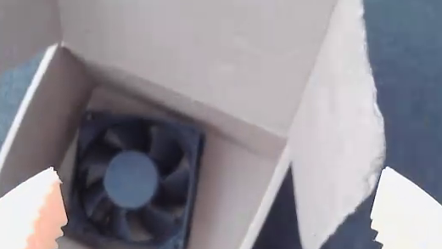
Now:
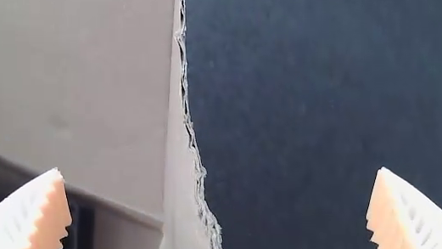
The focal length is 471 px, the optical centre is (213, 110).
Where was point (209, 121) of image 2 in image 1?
hidden
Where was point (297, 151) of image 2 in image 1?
hidden
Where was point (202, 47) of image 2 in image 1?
hidden
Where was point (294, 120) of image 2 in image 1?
hidden
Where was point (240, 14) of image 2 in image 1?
out of view
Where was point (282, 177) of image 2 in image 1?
hidden
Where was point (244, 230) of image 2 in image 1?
hidden
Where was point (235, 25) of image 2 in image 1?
hidden
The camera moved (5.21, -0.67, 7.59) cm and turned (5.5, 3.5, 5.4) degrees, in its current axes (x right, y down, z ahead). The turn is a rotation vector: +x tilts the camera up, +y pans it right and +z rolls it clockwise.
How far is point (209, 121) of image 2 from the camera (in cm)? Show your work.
Same point in image 1: hidden, so can't triangulate
Estimated depth ≈ 30.6 cm
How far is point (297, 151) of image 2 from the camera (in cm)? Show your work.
Same point in image 1: hidden, so can't triangulate
Estimated depth ≈ 29.6 cm
